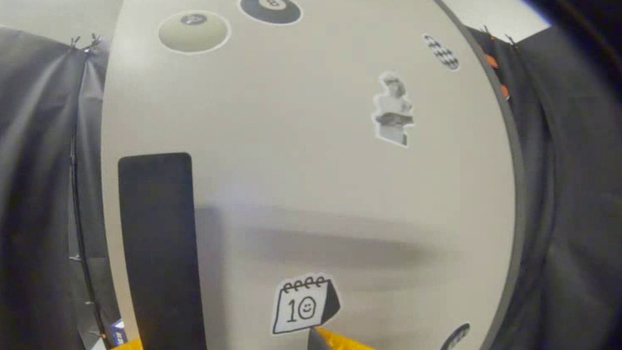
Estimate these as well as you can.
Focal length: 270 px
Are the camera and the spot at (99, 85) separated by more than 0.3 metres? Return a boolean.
True
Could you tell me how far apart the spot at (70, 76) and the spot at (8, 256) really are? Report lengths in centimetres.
About 72.6 centimetres
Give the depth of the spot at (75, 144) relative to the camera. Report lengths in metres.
About 0.657 metres
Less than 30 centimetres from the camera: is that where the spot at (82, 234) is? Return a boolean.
False
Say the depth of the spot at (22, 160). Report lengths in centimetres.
About 47.7 centimetres
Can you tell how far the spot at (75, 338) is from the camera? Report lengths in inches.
About 20.0 inches
